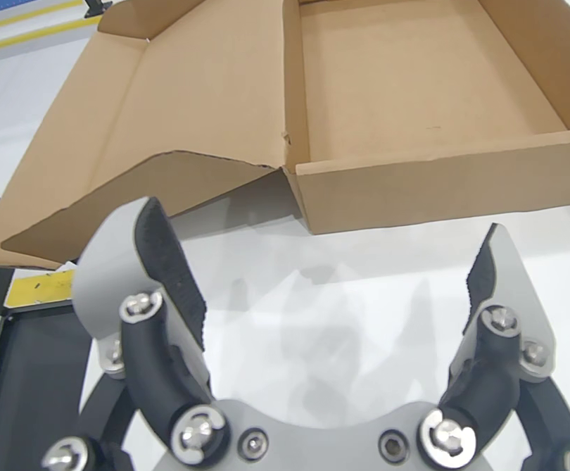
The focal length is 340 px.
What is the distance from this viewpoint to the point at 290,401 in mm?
188

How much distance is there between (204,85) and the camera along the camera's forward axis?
0.268 metres

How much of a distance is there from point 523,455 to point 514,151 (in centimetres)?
14.9

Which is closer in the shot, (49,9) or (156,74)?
(156,74)

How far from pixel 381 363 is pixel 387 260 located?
63mm

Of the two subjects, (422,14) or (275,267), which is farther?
(422,14)

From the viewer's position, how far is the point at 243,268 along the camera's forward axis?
0.233 meters

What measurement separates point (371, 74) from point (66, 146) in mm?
299

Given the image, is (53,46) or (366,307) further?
(53,46)

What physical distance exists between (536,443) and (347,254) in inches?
6.02

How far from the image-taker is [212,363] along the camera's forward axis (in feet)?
0.677

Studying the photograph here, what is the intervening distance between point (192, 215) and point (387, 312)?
15.9 centimetres

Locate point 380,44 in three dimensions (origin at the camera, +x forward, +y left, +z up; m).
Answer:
(0.317, -0.095, 0.192)

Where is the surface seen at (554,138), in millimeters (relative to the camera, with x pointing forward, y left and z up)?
(156, -138, 49)

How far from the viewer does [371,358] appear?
0.622ft

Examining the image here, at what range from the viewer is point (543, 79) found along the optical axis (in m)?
0.250

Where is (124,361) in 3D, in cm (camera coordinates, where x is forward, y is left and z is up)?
(8.2, 3.7, -2.9)

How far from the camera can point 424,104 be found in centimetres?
27.0

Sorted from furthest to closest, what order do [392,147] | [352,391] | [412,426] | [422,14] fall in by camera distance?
[422,14] → [392,147] → [352,391] → [412,426]

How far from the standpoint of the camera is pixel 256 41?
0.254 m

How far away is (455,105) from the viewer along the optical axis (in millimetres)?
263

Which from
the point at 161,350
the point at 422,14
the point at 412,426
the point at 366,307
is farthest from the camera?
the point at 422,14

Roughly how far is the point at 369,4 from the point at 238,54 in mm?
198
